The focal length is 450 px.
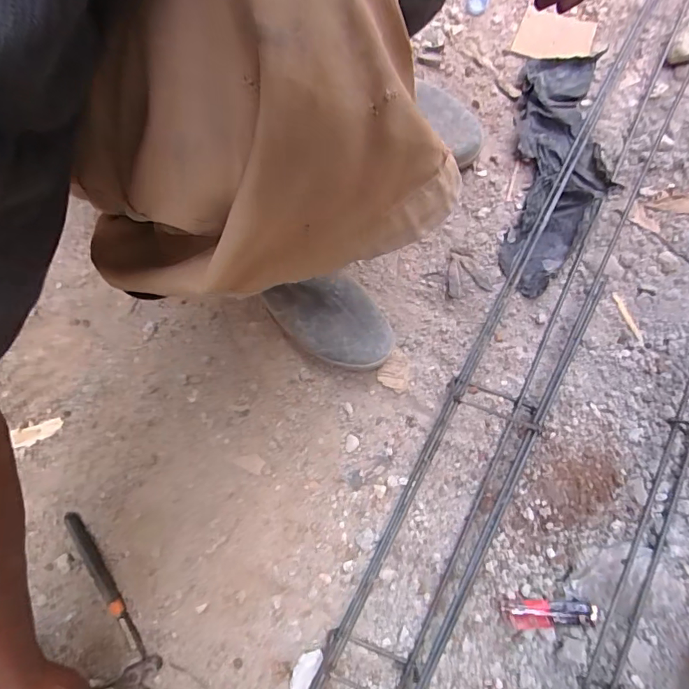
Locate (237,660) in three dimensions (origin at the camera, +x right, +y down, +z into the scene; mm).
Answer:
(-124, 365, 517)

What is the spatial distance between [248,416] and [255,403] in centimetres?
1.9

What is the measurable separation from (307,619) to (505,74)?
79.6 cm

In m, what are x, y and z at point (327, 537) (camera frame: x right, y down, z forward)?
(-0.021, 0.237, 0.549)

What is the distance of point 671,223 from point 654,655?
0.54 meters

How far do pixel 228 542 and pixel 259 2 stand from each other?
0.55 meters

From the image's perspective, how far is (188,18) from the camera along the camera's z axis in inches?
5.67

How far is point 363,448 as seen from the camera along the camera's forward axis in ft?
1.90

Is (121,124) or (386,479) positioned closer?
(121,124)

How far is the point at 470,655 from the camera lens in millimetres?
537

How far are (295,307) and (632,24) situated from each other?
2.134 feet

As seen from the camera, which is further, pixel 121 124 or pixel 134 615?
pixel 134 615

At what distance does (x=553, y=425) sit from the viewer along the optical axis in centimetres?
57.5

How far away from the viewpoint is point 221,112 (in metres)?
0.16

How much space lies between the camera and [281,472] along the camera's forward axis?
57.0 centimetres

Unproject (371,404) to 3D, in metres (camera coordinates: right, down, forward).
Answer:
(0.036, 0.080, 0.593)

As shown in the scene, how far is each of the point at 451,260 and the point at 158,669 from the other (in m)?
0.61

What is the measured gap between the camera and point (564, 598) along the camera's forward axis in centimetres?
53.3

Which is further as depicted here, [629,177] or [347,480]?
[629,177]

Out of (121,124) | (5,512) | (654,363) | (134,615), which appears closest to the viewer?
(121,124)

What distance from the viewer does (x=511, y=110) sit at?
64.6 centimetres

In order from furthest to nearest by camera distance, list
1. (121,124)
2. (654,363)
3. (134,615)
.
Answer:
1. (654,363)
2. (134,615)
3. (121,124)

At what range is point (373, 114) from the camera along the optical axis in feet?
0.59
